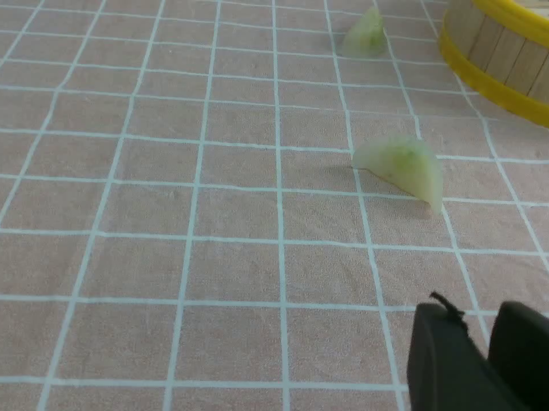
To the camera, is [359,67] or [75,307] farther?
[359,67]

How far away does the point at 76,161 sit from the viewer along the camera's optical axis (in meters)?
0.303

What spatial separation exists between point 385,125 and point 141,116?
0.165 metres

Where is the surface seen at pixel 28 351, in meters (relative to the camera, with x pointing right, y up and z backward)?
(-0.104, -0.062, -0.219)

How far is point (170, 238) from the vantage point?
0.269 m

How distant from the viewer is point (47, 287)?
0.793 ft

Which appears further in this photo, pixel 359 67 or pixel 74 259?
pixel 359 67

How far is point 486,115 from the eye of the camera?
379 millimetres

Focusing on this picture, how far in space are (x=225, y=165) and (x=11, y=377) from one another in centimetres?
16.0

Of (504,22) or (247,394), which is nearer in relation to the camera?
(247,394)

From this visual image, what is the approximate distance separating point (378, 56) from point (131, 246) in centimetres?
26.7

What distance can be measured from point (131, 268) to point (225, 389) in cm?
7.8

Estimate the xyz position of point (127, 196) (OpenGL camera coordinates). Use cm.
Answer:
(-8.2, 0.5, -28.8)

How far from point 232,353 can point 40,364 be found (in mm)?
80

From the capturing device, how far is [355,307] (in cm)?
25.0

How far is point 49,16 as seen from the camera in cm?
41.9

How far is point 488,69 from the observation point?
386 millimetres

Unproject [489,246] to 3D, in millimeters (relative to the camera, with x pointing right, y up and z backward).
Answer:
(119, -23, -287)

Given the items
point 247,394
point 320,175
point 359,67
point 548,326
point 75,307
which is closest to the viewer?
point 548,326

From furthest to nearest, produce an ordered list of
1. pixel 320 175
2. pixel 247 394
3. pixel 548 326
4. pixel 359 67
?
1. pixel 359 67
2. pixel 320 175
3. pixel 247 394
4. pixel 548 326

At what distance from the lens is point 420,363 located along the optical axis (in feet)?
0.343

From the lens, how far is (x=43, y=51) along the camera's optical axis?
38.1 cm

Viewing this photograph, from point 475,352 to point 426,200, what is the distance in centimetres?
22.3
